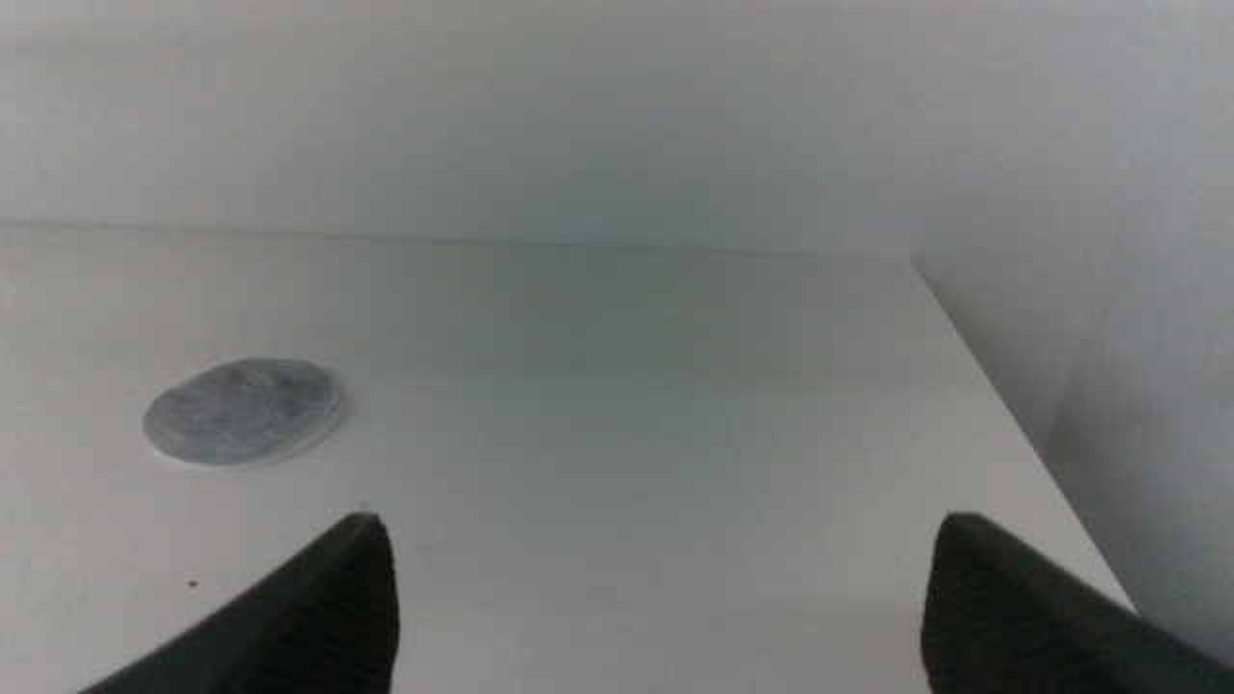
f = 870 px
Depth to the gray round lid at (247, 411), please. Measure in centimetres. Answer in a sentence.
The gray round lid at (247, 411) lies at roughly 42.9 cm from the camera.
